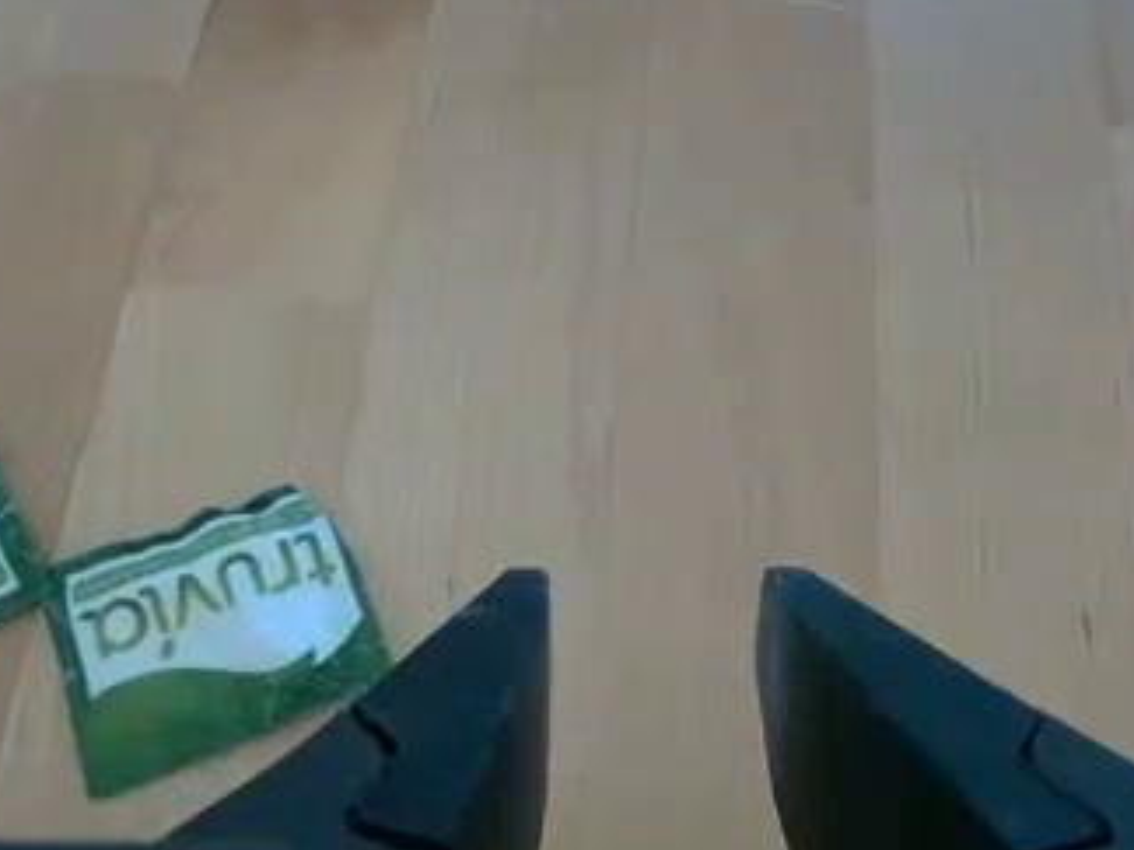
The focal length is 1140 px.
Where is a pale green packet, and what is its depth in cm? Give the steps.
Pixel: (215, 631)
Opposite edges: (68, 685), (357, 580)
Size in pixels = √((357 - 68)² + (685 - 580)²) = 307 px
Physical size ≈ 4.9 cm
Depth = focal length · physical size / size in pixels = 1140 · 4.9 / 307 = 18.2 cm
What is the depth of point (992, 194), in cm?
22.1
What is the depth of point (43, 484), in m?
0.20
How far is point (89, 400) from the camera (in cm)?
20.4
